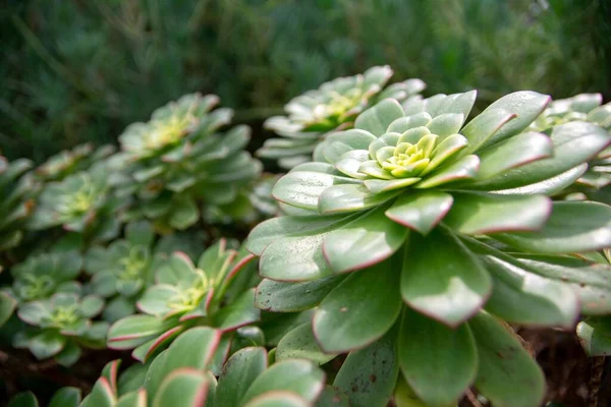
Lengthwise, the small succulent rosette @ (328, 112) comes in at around 110 mm.
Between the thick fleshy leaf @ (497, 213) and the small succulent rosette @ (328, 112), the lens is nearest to the thick fleshy leaf.
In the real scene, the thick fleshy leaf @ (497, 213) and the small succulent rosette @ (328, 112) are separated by 178 mm, point to point.
